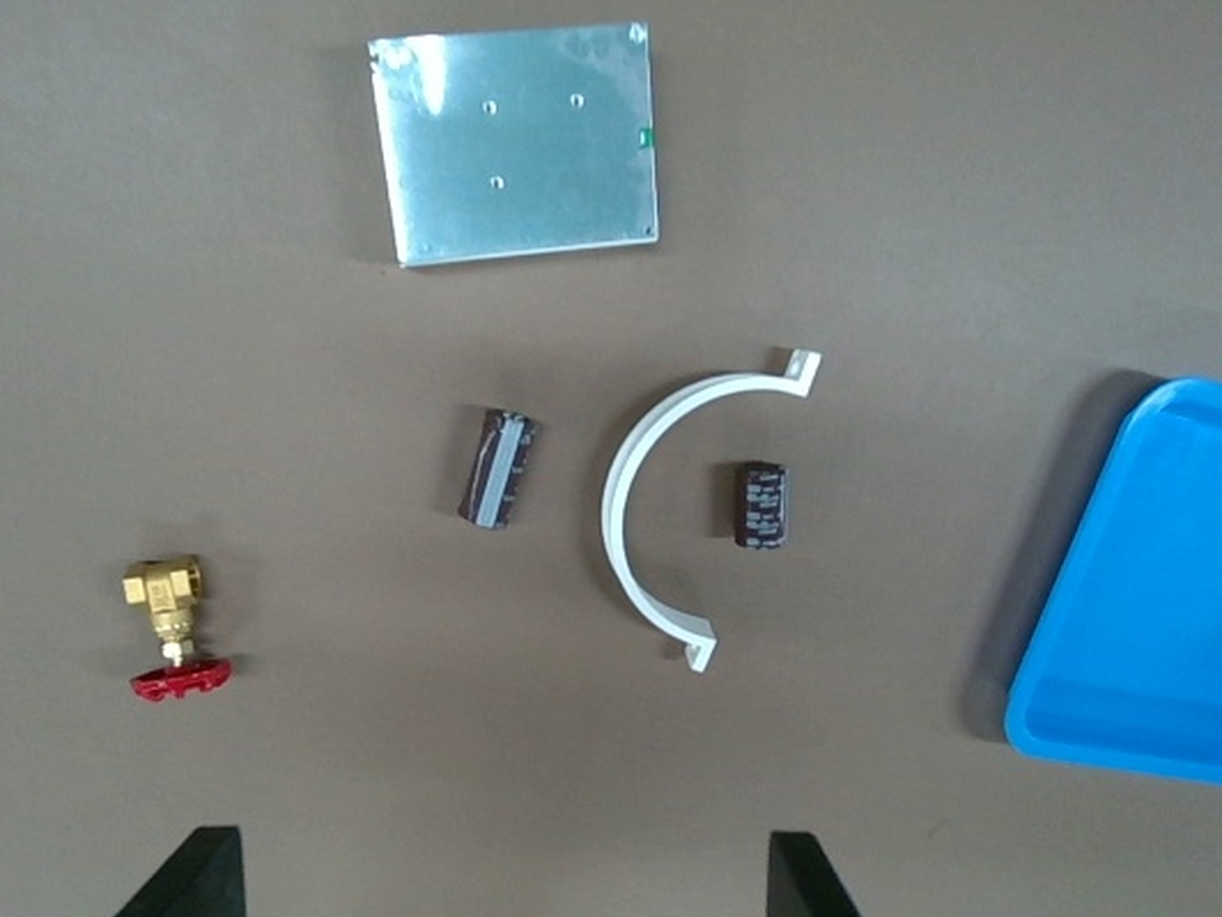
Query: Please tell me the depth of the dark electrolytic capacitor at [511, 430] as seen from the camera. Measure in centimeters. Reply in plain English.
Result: The dark electrolytic capacitor at [511, 430] appears at a camera distance of 47.7 cm.
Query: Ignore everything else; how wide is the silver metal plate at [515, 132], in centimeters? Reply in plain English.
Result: The width of the silver metal plate at [515, 132] is 12.9 cm.
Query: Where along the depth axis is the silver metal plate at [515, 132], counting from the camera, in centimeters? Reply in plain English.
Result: The estimated depth of the silver metal plate at [515, 132] from the camera is 42.0 cm.
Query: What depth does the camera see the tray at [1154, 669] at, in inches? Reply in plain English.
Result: The range from the camera to the tray at [1154, 669] is 24.8 in.
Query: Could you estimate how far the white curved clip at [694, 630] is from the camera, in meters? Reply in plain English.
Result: From the viewpoint of this photo, the white curved clip at [694, 630] is 0.541 m away.
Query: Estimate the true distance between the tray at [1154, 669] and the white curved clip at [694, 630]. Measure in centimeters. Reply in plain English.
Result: Between the tray at [1154, 669] and the white curved clip at [694, 630], the distance is 35.7 cm.
